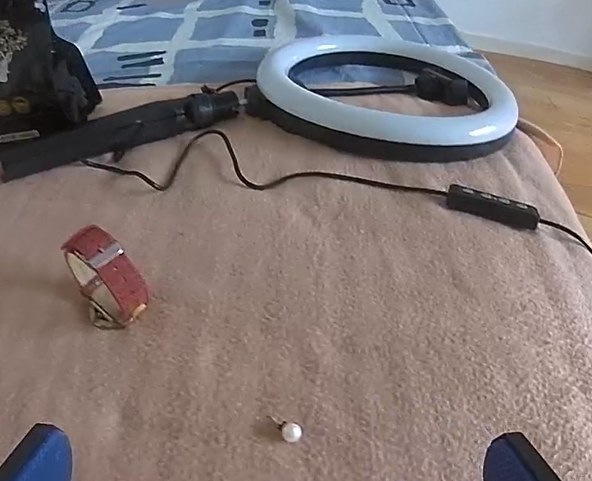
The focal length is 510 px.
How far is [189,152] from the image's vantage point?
0.396 metres

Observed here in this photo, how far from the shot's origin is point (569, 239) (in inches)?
13.12

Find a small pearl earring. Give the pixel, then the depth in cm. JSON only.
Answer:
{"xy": [290, 433], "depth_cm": 21.8}

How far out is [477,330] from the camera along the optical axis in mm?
267

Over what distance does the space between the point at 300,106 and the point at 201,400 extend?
25.7 centimetres

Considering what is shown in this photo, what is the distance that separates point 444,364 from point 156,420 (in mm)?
149

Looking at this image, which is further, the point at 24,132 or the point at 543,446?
the point at 24,132

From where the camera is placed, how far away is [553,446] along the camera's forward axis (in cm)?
21.2

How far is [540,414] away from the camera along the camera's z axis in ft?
0.743

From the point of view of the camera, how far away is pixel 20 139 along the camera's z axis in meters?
0.393

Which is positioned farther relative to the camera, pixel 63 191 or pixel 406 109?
pixel 406 109

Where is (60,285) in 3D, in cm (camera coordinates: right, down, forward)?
(-14.6, 2.6, 28.8)

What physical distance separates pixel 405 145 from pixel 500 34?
1360mm

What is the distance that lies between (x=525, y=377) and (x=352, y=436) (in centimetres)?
10.1

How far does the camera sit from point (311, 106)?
1.305ft

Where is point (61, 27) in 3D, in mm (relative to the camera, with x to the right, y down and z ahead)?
(-380, -360, 717)

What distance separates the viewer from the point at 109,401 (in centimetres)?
23.0

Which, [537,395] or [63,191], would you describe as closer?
[537,395]
